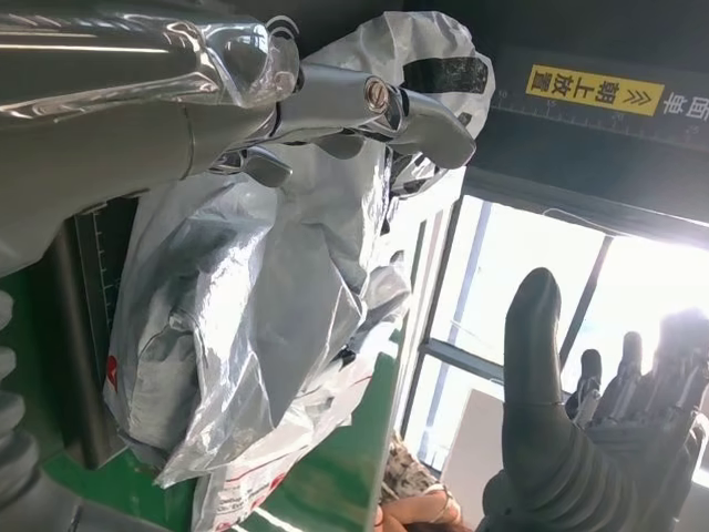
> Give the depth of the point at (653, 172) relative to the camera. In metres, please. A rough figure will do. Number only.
0.33
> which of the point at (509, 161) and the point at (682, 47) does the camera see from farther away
point at (509, 161)
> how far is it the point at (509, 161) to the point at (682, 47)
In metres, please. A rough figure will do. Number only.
0.12
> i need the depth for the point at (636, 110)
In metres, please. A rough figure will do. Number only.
0.32
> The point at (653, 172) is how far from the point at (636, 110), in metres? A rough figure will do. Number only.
0.04
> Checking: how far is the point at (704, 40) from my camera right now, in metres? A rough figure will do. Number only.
0.29
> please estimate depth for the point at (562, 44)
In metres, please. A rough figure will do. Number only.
0.33
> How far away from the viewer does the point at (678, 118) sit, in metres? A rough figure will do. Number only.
0.31
